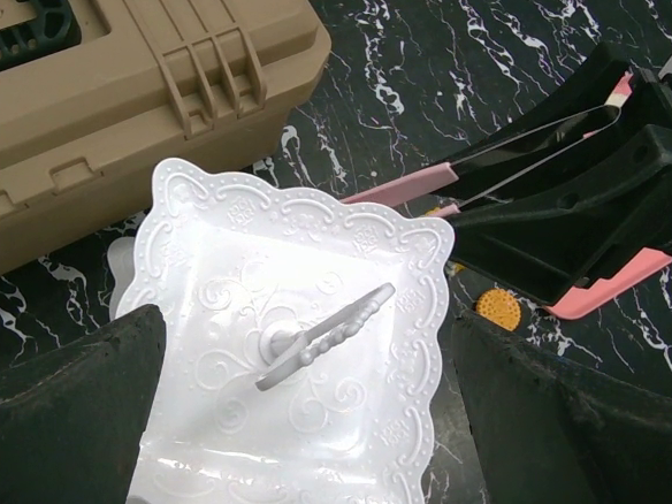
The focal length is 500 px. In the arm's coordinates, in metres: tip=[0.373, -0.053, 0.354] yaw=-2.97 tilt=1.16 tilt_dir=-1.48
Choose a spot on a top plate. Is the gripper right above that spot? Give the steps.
Top plate: pixel (257, 256)
Spot straight below the gripper: (277, 341)
Offset right in the picture ≈ -0.010 m
Offset up in the picture ≈ 0.038 m
Picture right, in the arm's axes = (cos(yaw), sin(yaw)) = (cos(-2.97), sin(-2.97)) = (-0.985, -0.171)
Picture up, in the arm's axes = (-sin(yaw), cos(yaw)) = (0.171, -0.985)
Move = offset right × picture right + offset up × picture up = -0.010 × (-0.985, -0.171) + 0.038 × (0.171, -0.985) = (0.016, -0.036) m
Goal = tip + move = (0.373, -0.053) + (0.016, -0.036) = (0.389, -0.089) m
Length of the move = √(0.016² + (-0.036)²) = 0.039 m
Lined up (within 0.02 m)? 0.039 ≥ 0.02, so no
